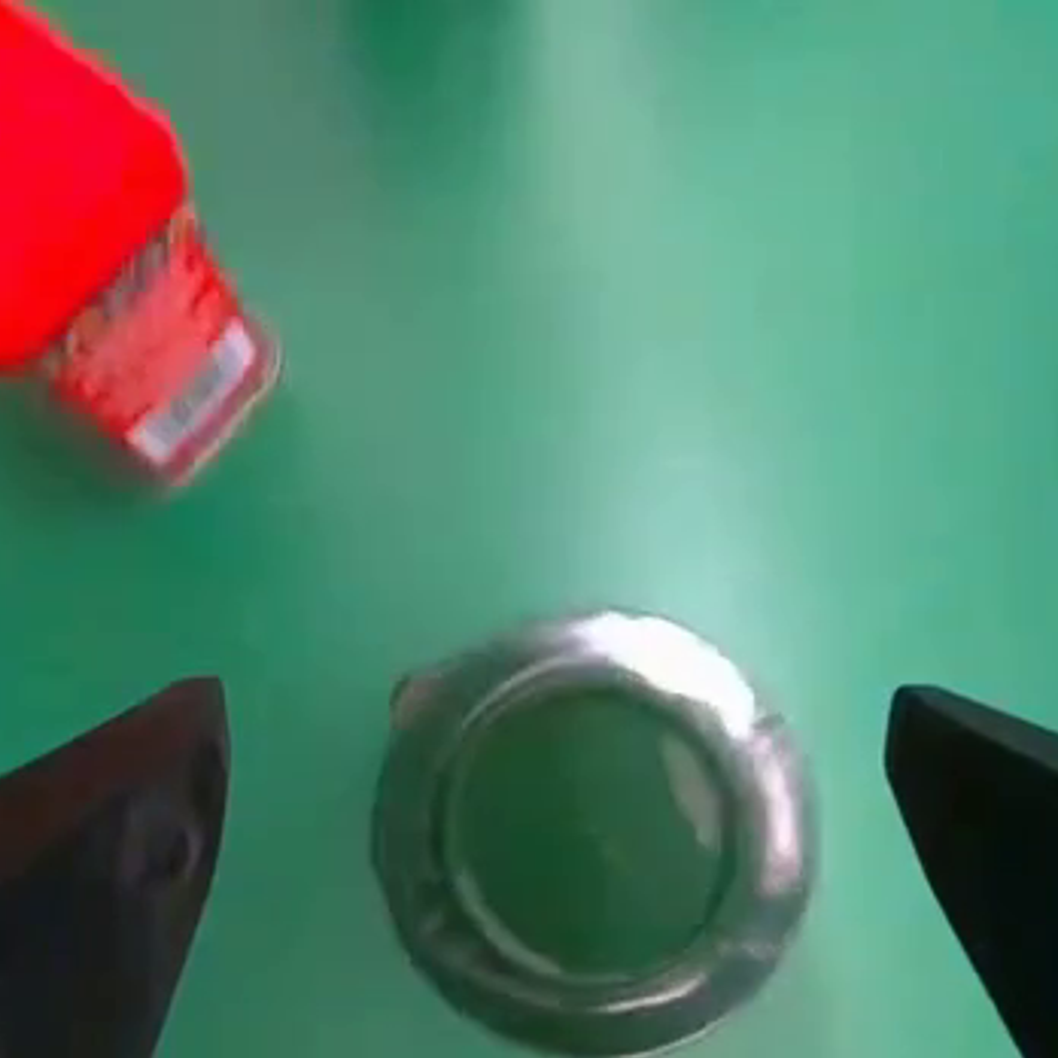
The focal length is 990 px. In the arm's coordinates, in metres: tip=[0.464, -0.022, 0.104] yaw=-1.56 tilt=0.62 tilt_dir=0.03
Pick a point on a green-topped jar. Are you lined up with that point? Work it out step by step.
Green-topped jar: pixel (591, 828)
Spot straight below the gripper: (569, 722)
Error right in the picture ≈ 0.001 m
Error up in the picture ≈ -0.012 m
Picture right, in the arm's axes = (cos(yaw), sin(yaw)) = (cos(-1.56), sin(-1.56)) = (0.011, -1.000)
Picture up, in the arm's axes = (-sin(yaw), cos(yaw)) = (1.000, 0.011)
Move = error right · picture right + error up · picture up = 0.001 · (0.011, -1.000) + (-0.012) · (1.000, 0.011) = (-0.012, -0.001) m
Target = tip + move = (0.464, -0.022) + (-0.012, -0.001) = (0.452, -0.023) m
Length of the move = √((-0.012)² + (-0.001)²) = 0.012 m
Lined up (within 0.02 m)? 0.012 < 0.02, so yes
